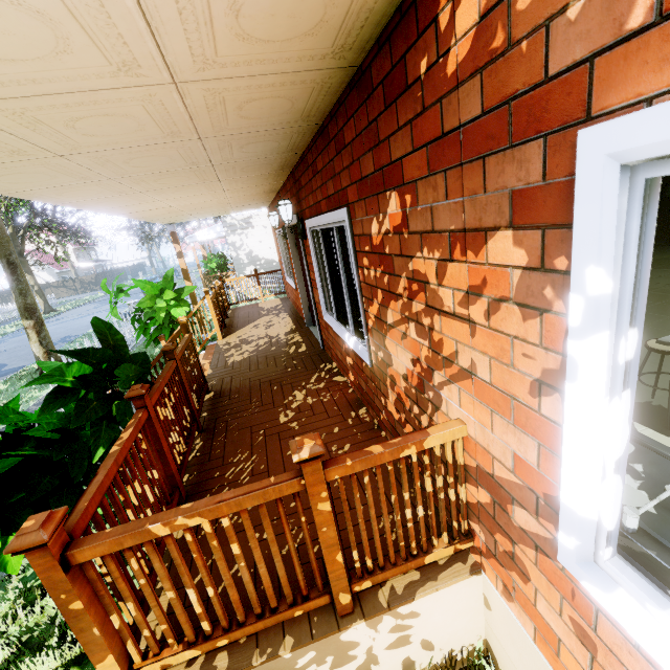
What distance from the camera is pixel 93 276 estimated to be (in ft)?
147

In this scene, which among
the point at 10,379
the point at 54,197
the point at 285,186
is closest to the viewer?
the point at 54,197

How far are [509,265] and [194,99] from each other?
6.45 feet

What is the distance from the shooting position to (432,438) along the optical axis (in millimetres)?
1658

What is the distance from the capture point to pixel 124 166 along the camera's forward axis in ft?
9.98

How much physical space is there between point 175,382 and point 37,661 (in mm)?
2315

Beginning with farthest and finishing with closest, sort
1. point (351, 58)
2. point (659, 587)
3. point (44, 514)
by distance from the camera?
point (351, 58) > point (44, 514) > point (659, 587)

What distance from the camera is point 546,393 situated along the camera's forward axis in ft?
3.69

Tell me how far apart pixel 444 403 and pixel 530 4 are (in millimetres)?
1601

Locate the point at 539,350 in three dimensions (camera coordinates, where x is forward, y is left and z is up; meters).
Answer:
(1.11, -0.68, -0.05)

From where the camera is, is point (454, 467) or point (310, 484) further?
point (454, 467)

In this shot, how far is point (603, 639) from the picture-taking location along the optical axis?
1.14 m

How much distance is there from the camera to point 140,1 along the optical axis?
112 cm

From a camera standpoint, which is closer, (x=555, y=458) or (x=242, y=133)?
(x=555, y=458)

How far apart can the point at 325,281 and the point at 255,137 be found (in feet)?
6.95

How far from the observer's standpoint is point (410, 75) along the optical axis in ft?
4.73

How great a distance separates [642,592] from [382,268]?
73.6 inches

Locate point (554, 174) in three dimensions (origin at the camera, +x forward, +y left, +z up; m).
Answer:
(0.91, -0.60, 0.44)

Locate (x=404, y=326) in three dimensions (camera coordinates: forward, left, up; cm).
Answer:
(216, -45, 6)

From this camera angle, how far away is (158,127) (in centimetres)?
225

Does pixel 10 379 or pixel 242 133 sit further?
pixel 10 379

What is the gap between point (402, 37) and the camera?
4.71ft

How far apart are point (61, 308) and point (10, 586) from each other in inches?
1376
